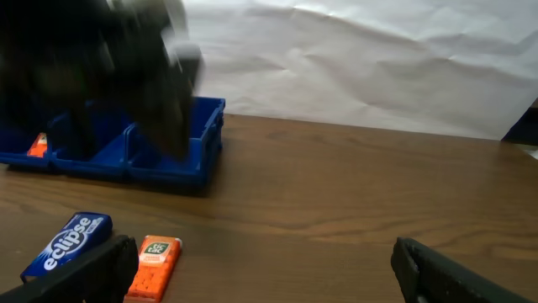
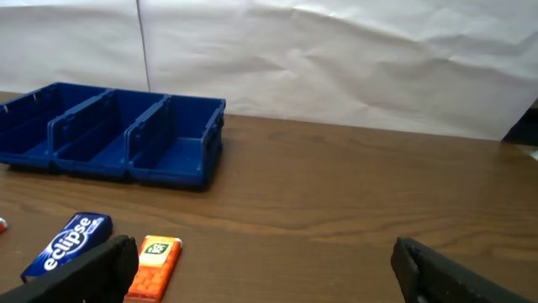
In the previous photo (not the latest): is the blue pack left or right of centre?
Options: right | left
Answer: left
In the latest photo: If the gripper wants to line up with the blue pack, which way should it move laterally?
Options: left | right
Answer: left
